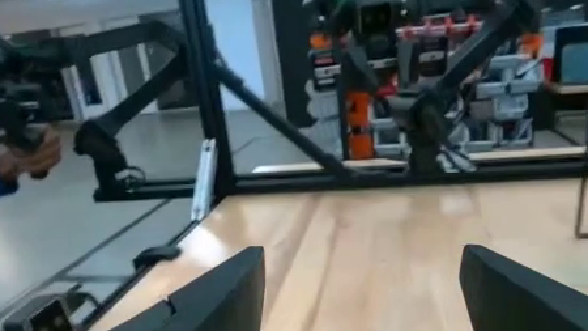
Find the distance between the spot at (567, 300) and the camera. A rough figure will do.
69 mm.
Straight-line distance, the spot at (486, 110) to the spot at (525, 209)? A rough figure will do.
1766 mm.
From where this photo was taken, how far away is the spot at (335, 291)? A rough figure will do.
432 mm.
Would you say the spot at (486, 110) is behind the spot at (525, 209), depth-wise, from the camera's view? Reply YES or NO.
YES.
